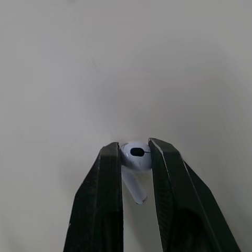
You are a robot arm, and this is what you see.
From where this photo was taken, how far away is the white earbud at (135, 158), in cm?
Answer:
Depth: 8.9 cm.
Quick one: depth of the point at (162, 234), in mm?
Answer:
About 70 mm from the camera.
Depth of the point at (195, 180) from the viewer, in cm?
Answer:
Maybe 6.8 cm.
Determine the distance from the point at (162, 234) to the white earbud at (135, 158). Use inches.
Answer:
Around 1.2 in, point to point.
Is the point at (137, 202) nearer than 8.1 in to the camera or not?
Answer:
yes
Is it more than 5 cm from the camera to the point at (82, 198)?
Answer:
yes
